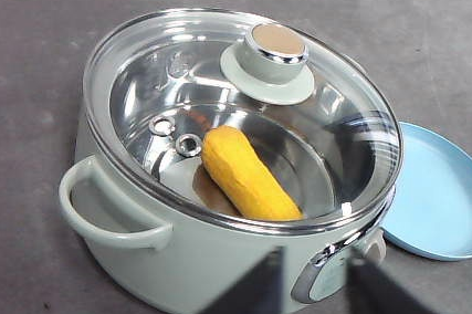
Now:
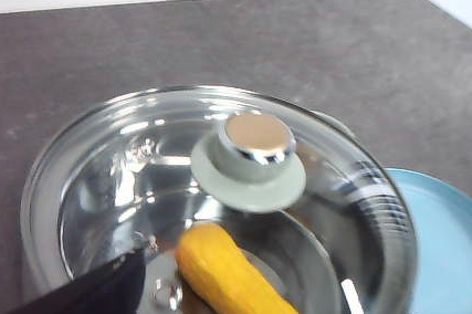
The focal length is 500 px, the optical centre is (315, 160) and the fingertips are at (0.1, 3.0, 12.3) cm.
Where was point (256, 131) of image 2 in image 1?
[276, 38]
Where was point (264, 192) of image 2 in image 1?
[278, 91]
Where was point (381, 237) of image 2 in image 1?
[373, 152]
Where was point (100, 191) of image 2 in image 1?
[146, 87]
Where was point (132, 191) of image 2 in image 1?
[173, 96]
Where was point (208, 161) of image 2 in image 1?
[235, 61]
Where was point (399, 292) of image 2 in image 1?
[380, 191]
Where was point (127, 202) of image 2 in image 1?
[168, 104]
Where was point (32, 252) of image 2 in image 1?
[90, 108]
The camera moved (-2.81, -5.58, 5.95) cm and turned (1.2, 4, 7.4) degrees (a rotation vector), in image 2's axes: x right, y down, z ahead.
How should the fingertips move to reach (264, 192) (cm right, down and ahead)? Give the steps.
Match in image 1: (278, 91)
Lens distortion: small
Without the rotation = (278, 91) rotated by (-1.2, -4, -7.4) degrees = (235, 109)
Shift in y = 109 - 192 = -83 px
Pixels from centre = 109 - 160 = -51 px
Depth = (focal length · move down - pixels from centre · move ahead) / shift = (500 · (-5.58) - (-51) · 5.95) / (-83) = (-2790 - (-303.45)) / (-83) = -2486.55 / (-83) = 30.0 cm
Right of the camera = (x - centre x) · depth / focal length = (264 - 315) · 30.0 / 500 = -3.1 cm
Down from the camera = (y - centre y) · depth / focal length = (192 - 160) · 30.0 / 500 = 1.9 cm
Offset = (right, down, depth) - fingertips = (-3.1, 1.9, 30.0) - (0.1, 3.0, 12.3) = (-3.2, -1.1, 17.7) cm
Between the fingers? no
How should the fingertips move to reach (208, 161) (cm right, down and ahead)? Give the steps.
Match in image 1: (235, 61)
Lens distortion: small
Without the rotation = (235, 61) rotated by (-1.2, -4, -7.4) degrees = (188, 84)
Shift in y = 84 - 161 = -77 px
Pixels from centre = 84 - 160 = -76 px
Depth = (focal length · move down - pixels from centre · move ahead) / shift = (500 · (-5.58) - (-76) · 5.95) / (-77) = (-2790 - (-452.2)) / (-77) = -2337.8 / (-77) = 30.4 cm
Right of the camera = (x - centre x) · depth / focal length = (208 - 315) · 30.4 / 500 = -6.5 cm
Down from the camera = (y - centre y) · depth / focal length = (161 - 160) · 30.4 / 500 = 0.1 cm
Offset = (right, down, depth) - fingertips = (-6.5, 0.1, 30.4) - (0.1, 3.0, 12.3) = (-6.6, -2.9, 18.1) cm
Between the fingers? no
